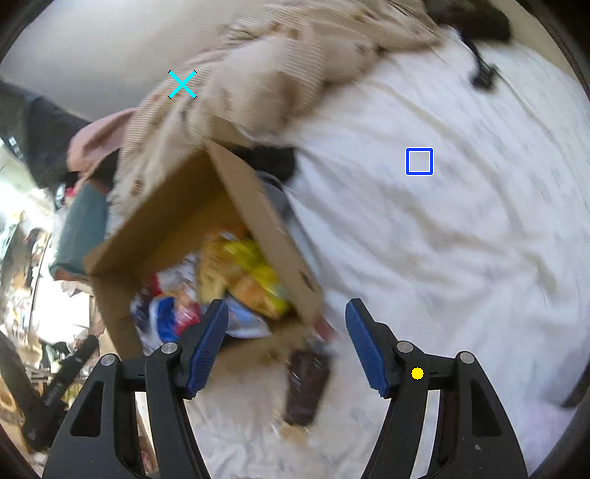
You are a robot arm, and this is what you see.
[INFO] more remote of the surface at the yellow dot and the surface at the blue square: surface at the blue square
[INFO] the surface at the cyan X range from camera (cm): 41.7
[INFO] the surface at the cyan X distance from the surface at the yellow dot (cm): 64.4
